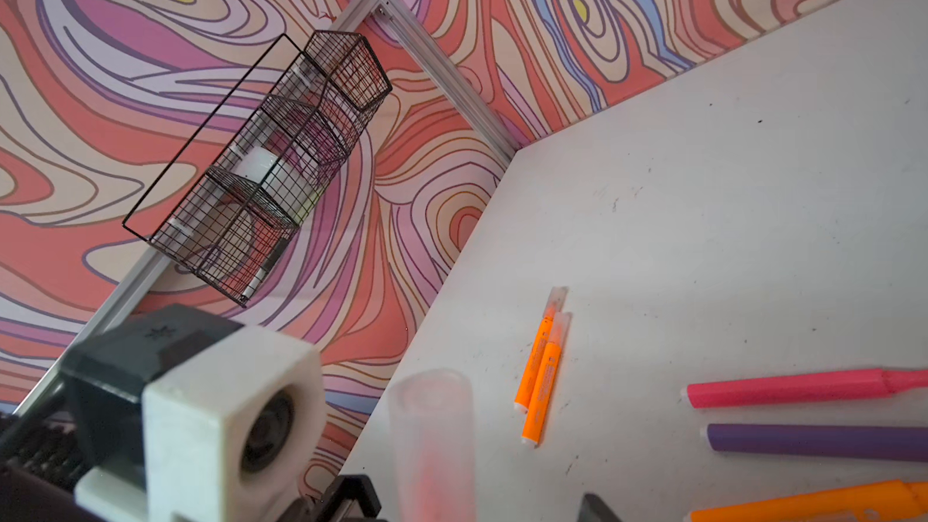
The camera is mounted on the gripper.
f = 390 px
(1) For the pink pen at (x=849, y=385) to come late in a sideways sweep across the picture, which side should the sweep start on, right or left?
Solution: left
(2) Which side edge of the image is the orange pen at (x=540, y=397) not nearer to than the purple pen at (x=818, y=441), right or left?
Solution: right
(3) Which direction should the orange pen at (x=540, y=397) be nudged, right or left, to bring it sideways toward the pink pen at (x=849, y=385) in the picture?
Solution: right
(4) If a lamp at the camera lit two equally pale objects, which would get less light, the orange pen at (x=540, y=397) or the purple pen at (x=818, y=441)?
Solution: the orange pen
(5) To touch the pink pen at (x=849, y=385), would the camera have to travel farther than the orange pen at (x=540, y=397) is from it?
Solution: no
